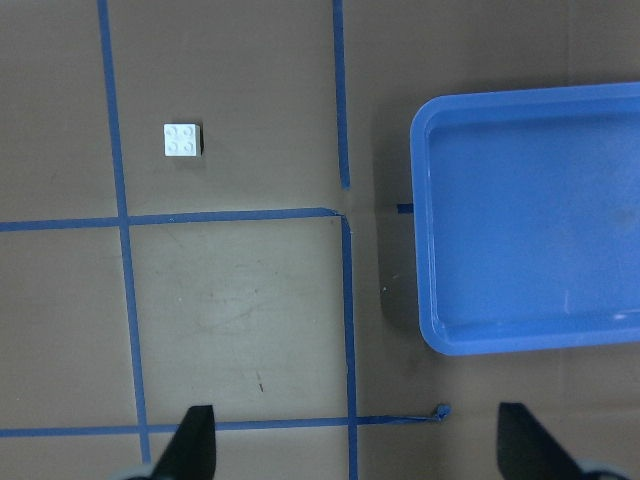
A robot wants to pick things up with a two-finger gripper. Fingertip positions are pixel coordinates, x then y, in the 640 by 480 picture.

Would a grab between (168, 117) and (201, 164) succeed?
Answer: Yes

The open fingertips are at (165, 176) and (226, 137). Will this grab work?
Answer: No

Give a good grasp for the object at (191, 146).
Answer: [[158, 140], [209, 140]]

